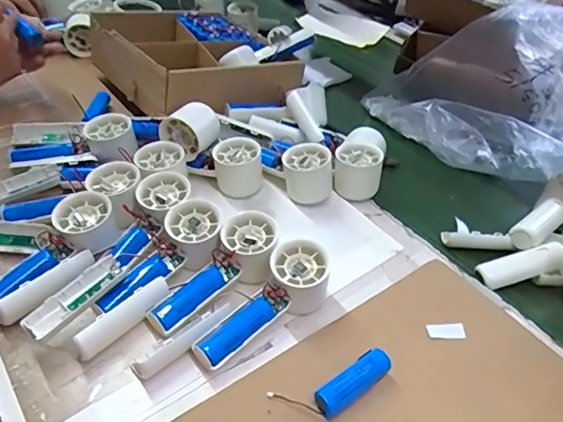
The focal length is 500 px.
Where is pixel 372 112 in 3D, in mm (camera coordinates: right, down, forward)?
(144, -155, 796)

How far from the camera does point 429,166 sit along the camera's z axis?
0.721m

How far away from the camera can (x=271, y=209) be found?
60.7 cm

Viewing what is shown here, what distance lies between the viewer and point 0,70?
2.205 ft

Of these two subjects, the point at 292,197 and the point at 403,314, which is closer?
the point at 403,314

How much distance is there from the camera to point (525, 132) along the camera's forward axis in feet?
2.236

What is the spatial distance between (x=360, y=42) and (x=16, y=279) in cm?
78.4

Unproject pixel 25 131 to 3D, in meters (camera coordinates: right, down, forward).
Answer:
(-0.339, -0.105, 0.666)

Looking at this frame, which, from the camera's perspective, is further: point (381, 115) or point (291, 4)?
point (291, 4)

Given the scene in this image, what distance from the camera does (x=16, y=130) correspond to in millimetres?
669

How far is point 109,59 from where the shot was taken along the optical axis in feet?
2.477

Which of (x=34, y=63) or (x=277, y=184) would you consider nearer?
(x=277, y=184)

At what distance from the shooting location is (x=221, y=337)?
444 millimetres

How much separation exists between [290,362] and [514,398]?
200 millimetres

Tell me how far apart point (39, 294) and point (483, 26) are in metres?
0.679

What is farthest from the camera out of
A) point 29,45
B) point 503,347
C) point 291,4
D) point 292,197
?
point 291,4

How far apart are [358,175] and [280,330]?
223 mm

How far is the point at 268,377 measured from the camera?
0.439 m

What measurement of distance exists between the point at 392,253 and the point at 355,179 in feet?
0.341

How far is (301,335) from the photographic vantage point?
48.1 centimetres

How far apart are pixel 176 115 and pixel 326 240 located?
0.232 meters

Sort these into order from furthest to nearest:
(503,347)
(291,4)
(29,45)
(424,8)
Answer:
(291,4) > (424,8) > (29,45) > (503,347)

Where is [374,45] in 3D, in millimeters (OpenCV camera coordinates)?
(188, -335, 1018)
